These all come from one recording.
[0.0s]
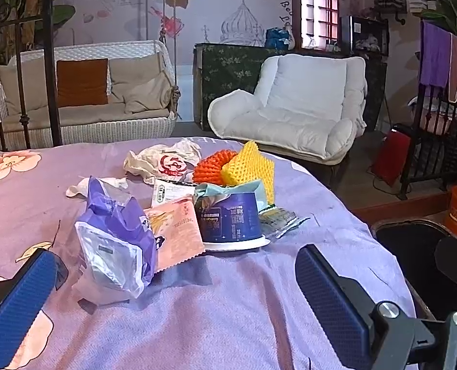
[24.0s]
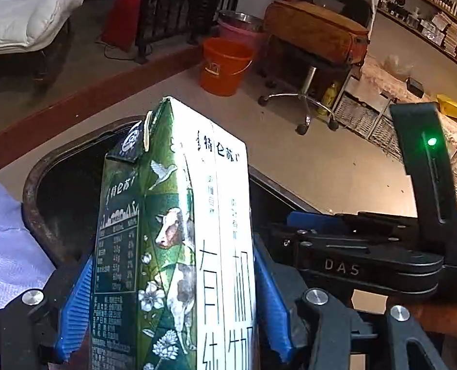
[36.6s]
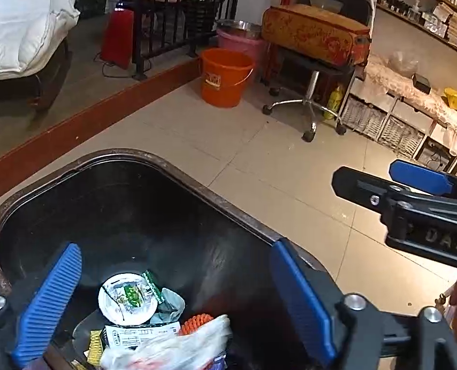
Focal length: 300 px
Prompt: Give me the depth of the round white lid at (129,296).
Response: approximately 16.5 inches

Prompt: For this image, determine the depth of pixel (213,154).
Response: approximately 50.3 inches

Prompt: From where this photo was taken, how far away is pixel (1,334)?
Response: approximately 2.2 inches

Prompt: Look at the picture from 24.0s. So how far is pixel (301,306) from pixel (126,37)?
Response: approximately 63.9 inches

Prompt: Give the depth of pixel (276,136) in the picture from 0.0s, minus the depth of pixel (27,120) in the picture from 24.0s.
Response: 19.0 inches

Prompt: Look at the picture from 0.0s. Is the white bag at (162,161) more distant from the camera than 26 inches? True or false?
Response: false

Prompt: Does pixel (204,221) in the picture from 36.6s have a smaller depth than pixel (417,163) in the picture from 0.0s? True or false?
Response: true

